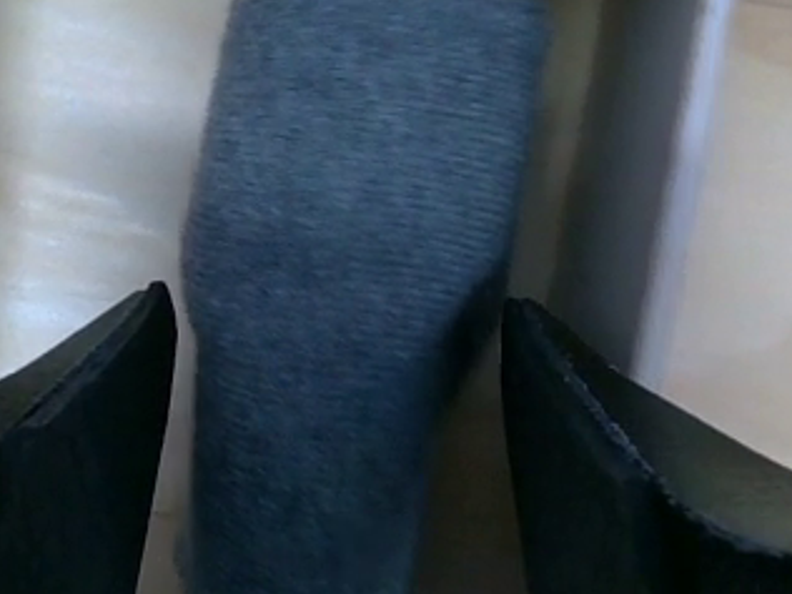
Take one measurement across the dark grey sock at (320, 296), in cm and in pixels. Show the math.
Real size ~ 4.2 cm
Edge pixels: (185, 272), (493, 328)
Apparent size = sqrt((493 - 185)**2 + (328 - 272)**2) = 313 px
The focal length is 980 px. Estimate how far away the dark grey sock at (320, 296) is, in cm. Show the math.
Depth = focal length * real size / apparent size = 980 * 4.2 / 313 = 13.2 cm
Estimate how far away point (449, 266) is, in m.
0.126
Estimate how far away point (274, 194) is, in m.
0.121
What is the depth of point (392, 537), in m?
0.128
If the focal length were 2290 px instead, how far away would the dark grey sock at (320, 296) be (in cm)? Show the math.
Depth = focal length * real size / apparent size = 2290 * 4.2 / 313 = 30.7 cm
